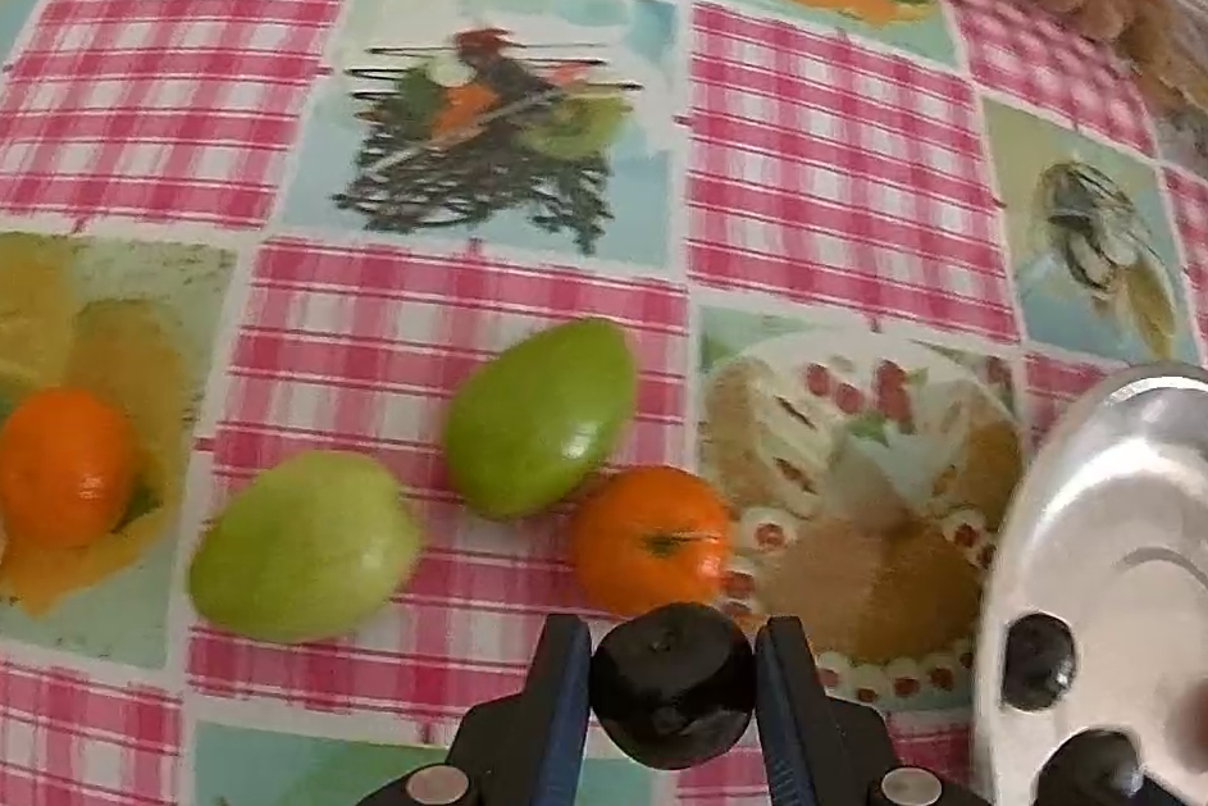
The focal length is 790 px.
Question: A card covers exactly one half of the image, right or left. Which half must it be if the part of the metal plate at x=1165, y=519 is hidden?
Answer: right

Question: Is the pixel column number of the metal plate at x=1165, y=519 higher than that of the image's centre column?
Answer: yes

